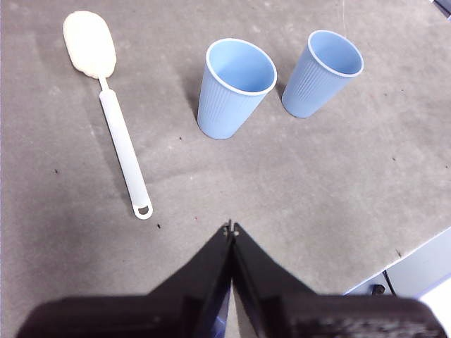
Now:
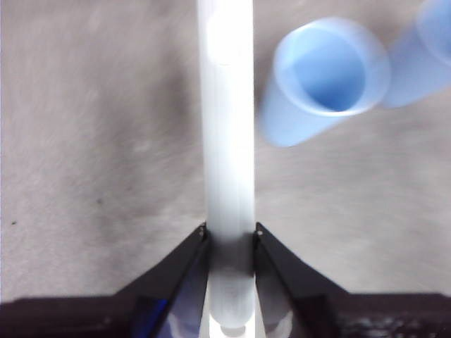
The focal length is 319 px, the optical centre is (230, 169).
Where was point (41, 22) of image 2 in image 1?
[14, 36]
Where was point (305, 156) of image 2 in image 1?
[234, 147]
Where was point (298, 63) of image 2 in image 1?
[224, 69]
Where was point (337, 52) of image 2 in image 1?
[250, 61]
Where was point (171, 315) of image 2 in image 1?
on the gripper
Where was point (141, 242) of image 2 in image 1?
[93, 205]
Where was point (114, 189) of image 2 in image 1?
[70, 163]
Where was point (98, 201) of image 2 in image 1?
[55, 171]
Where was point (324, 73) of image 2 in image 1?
[244, 80]
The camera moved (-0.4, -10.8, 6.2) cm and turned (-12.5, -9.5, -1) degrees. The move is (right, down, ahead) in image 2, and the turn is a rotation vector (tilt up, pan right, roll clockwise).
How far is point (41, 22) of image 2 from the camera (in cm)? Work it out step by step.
Same point in image 1: (14, 36)
Lens distortion: small
Without the rotation = (14, 36) rotated by (12.5, 9.5, 1) degrees = (67, -41)
Parallax in y = -41 - 22 = -63 px
Pixels from centre = -41 - 169 = -210 px
Depth = (focal length × move down - pixels from centre × move ahead) / parallax = (319 × (-10.8) - (-210) × 6.2) / (-63) = (-3445.2 - (-1302)) / (-63) = -2143.2 / (-63) = 34.0 cm
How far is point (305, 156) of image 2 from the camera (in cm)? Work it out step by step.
Same point in image 1: (234, 147)
Lens distortion: small
Without the rotation = (234, 147) rotated by (12.5, 9.5, 1) degrees = (290, 74)
Parallax in y = 74 - 156 = -82 px
Pixels from centre = 74 - 169 = -95 px
Depth = (focal length × move down - pixels from centre × move ahead) / parallax = (319 × (-10.8) - (-95) × 6.2) / (-82) = (-3445.2 - (-589)) / (-82) = -2856.2 / (-82) = 34.8 cm
